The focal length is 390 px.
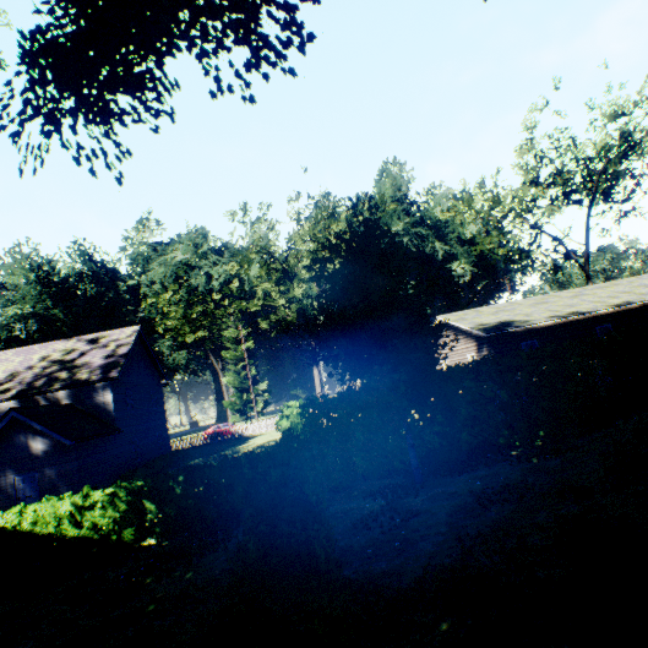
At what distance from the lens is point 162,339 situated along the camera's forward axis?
67631 millimetres

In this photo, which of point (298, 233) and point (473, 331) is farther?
point (298, 233)

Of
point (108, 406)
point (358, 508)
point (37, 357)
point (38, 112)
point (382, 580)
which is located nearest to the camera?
point (382, 580)

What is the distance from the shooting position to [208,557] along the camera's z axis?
9.70 meters

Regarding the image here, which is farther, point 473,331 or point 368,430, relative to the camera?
point 473,331

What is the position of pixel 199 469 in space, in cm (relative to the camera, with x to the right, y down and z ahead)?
(-394, 460, 1241)

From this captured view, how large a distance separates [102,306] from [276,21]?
222 feet

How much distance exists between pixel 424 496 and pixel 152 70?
14.5 metres

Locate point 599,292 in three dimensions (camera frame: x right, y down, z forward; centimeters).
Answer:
(1947, -226, 2762)

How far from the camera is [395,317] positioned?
11.4m

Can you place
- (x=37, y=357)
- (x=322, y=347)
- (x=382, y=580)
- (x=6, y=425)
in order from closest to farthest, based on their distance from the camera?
1. (x=382, y=580)
2. (x=322, y=347)
3. (x=6, y=425)
4. (x=37, y=357)

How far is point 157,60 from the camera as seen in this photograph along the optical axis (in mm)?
10707

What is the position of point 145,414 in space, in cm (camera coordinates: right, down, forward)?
(-1420, 719, 3120)

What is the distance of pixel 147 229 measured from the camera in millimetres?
68040

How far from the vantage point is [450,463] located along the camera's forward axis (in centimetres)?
1267

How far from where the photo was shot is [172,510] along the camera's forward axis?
1208 centimetres

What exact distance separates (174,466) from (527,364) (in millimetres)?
25147

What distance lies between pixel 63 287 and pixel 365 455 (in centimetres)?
6201

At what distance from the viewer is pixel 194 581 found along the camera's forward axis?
8541 millimetres

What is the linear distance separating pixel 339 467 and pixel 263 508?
7.05 metres

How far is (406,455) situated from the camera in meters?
14.6

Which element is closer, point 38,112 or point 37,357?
point 38,112

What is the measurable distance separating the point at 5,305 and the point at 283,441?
6115 cm
